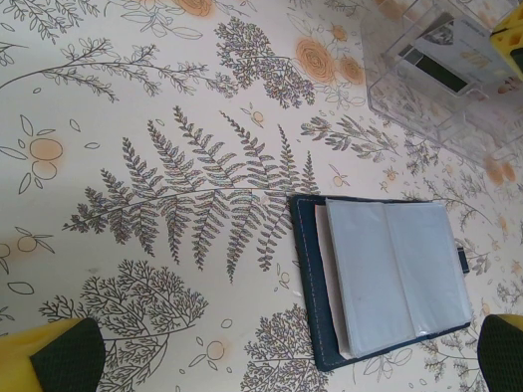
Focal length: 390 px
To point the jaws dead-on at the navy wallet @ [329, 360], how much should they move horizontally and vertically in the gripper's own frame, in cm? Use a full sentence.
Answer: The alignment correction needed for the navy wallet @ [329, 360] in the gripper's own frame is 2.4 cm right and 10.8 cm down.
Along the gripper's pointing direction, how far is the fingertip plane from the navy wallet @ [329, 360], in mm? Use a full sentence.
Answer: The approach-axis offset between the TCP and the navy wallet @ [329, 360] is 85 mm.
